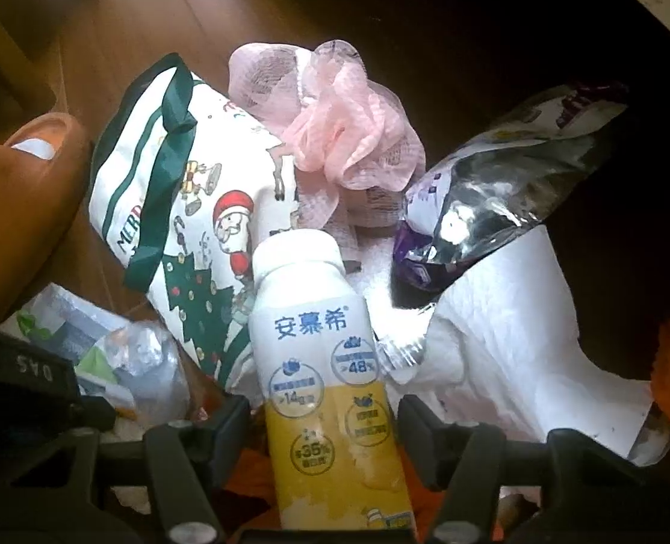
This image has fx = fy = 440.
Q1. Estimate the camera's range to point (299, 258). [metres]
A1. 0.182 m

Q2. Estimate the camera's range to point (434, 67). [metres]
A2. 0.310 m

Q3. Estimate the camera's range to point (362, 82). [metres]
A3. 0.220 m

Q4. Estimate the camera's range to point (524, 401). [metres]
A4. 0.182 m

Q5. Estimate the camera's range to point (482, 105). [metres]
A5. 0.294 m

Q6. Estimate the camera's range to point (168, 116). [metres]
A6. 0.226 m

